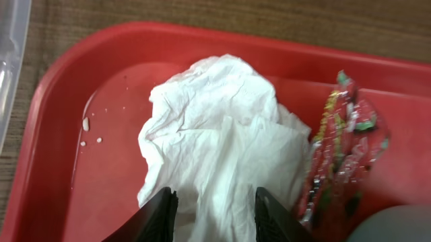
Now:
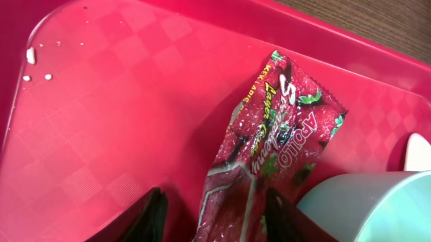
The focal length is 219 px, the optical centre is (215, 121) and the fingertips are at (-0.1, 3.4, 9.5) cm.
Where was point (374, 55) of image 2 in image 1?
[406, 72]
